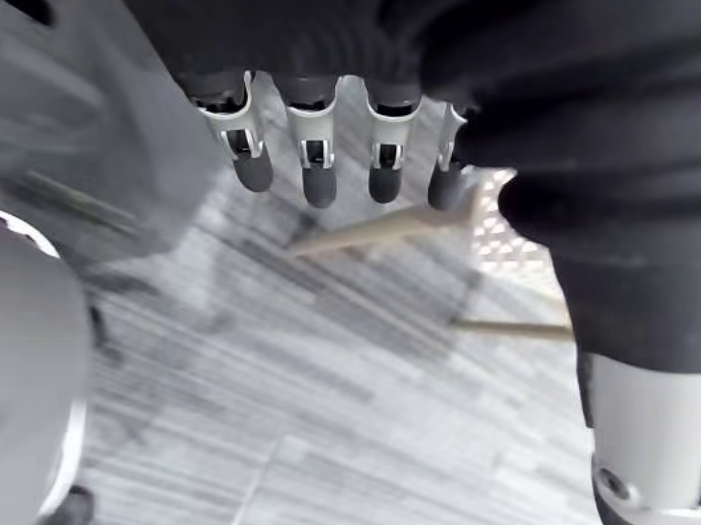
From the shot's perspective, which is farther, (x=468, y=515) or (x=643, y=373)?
(x=468, y=515)

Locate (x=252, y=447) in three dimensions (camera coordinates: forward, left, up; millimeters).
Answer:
(610, 153, -288)

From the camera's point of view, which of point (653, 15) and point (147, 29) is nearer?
point (653, 15)

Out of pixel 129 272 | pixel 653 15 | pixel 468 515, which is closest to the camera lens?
pixel 653 15

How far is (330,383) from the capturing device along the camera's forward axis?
2.201ft

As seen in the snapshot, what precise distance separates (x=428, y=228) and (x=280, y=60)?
0.278 m

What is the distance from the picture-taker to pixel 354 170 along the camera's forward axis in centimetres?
71.5

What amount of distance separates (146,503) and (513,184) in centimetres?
66.4

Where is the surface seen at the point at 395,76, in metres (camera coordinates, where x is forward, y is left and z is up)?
(0.083, -0.009, 0.036)

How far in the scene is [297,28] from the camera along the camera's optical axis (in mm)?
75

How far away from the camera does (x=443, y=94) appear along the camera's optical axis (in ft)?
0.234

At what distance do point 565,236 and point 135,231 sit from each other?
59.9 cm

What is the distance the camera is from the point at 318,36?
7.6 cm

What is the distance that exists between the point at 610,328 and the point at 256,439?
0.637 meters

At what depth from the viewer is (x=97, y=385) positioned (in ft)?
1.739

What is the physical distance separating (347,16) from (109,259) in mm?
577

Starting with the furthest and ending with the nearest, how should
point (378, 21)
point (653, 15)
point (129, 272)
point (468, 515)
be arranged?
point (468, 515)
point (129, 272)
point (378, 21)
point (653, 15)

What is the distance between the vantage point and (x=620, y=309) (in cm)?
6.2

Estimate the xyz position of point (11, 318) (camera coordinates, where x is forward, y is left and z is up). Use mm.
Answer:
(151, 125, -21)

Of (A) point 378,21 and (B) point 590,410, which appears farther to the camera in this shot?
(B) point 590,410

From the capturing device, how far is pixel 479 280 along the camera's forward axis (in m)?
0.820

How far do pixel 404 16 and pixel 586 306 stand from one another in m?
0.054

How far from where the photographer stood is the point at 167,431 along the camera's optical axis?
0.561m
